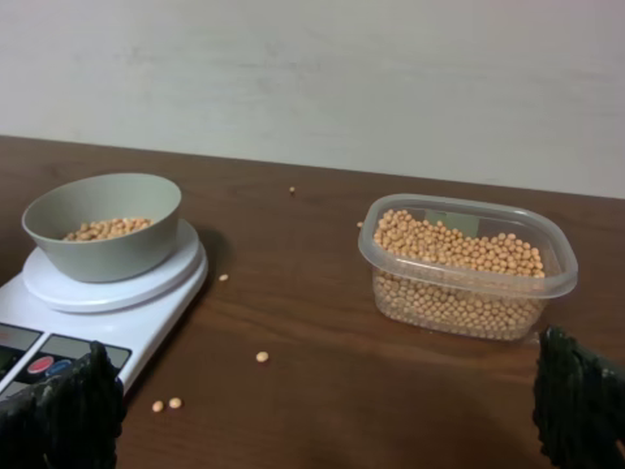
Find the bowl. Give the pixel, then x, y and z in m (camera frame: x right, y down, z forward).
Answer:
(106,224), at (-0.186, -0.009, 0.380)

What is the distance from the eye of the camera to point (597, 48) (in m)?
0.48

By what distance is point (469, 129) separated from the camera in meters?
0.56

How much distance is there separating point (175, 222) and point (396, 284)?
18.3 cm

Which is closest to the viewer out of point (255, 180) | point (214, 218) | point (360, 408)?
point (360, 408)

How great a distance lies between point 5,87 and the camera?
67.7cm

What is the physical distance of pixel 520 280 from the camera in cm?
28.4

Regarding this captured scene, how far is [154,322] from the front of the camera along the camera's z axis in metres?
0.31

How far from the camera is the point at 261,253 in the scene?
43.5cm

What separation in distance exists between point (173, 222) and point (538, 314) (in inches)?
11.41

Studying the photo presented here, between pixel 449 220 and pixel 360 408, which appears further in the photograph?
pixel 449 220

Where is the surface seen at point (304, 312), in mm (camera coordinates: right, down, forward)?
(-7, 66, 360)

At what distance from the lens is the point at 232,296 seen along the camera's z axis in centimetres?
37.5

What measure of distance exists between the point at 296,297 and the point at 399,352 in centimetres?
10.2

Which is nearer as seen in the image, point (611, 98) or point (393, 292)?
point (393, 292)

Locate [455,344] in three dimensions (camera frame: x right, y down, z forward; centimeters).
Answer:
(11.2, 8.6, 33.0)

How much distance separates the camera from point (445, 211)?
38.0 cm

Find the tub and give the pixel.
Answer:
[465, 266]

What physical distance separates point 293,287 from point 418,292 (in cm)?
12.0
